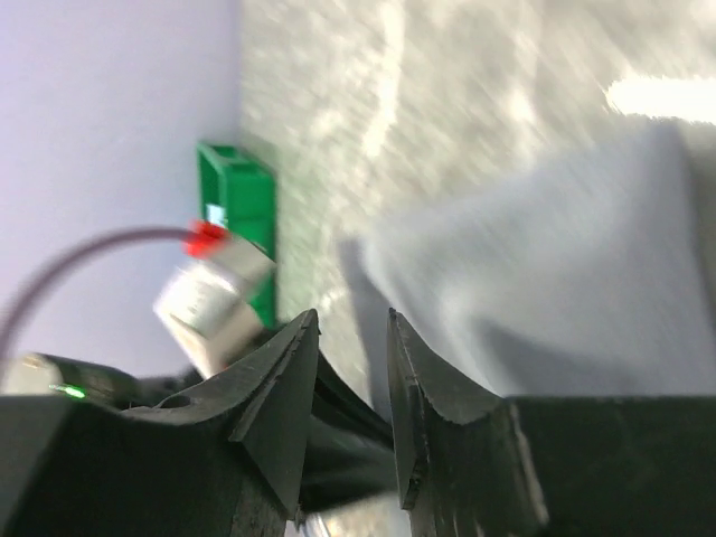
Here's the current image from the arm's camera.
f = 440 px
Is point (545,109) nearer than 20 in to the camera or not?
yes
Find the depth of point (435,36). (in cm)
approx. 22.5 cm
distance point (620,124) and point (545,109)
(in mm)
approx. 33 mm
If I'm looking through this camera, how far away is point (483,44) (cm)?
approx. 19.5 cm
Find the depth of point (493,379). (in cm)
approx. 21.0 cm
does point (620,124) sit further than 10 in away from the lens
no
